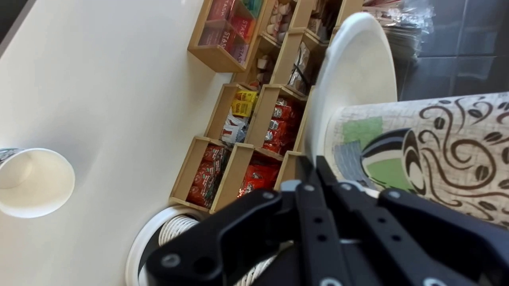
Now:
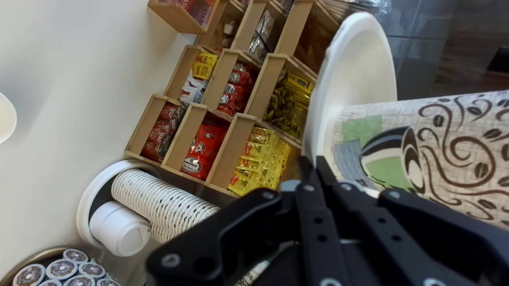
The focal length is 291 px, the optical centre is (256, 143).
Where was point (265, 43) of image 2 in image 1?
[302, 75]
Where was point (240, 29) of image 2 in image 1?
[278, 64]
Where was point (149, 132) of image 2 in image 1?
[194, 176]
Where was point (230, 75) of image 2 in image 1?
[273, 111]
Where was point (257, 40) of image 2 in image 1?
[295, 72]
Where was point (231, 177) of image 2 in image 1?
hidden
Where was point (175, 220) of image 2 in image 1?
hidden
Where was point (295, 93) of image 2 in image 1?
hidden
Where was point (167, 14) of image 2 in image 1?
[206, 56]
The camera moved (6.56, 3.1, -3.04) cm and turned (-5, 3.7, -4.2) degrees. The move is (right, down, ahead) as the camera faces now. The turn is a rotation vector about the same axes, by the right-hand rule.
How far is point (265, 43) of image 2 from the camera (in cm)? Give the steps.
Match in image 1: (302, 75)
Lens distortion: small
Without the rotation = (302, 75) rotated by (5, -3.7, 4.2) degrees = (290, 51)
Parallax in x = 290 - 265 = 25 px
Pixels from centre = 290 - 256 = 34 px
Depth = (focal length * move right - pixels from centre * move ahead) / parallax = (291 * 6.56 - 34 * (-3.04)) / 25 = (1908.96 - (-103.36)) / 25 = 2012.32 / 25 = 80.5 cm
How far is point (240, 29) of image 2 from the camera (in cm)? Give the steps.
Match in image 1: (278, 64)
Lens distortion: small
Without the rotation = (278, 64) rotated by (5, -3.7, 4.2) degrees = (266, 38)
Parallax in x = 266 - 240 = 26 px
Pixels from centre = 266 - 256 = 10 px
Depth = (focal length * move right - pixels from centre * move ahead) / parallax = (291 * 6.56 - 10 * (-3.04)) / 26 = (1908.96 - (-30.4)) / 26 = 1939.36 / 26 = 74.6 cm
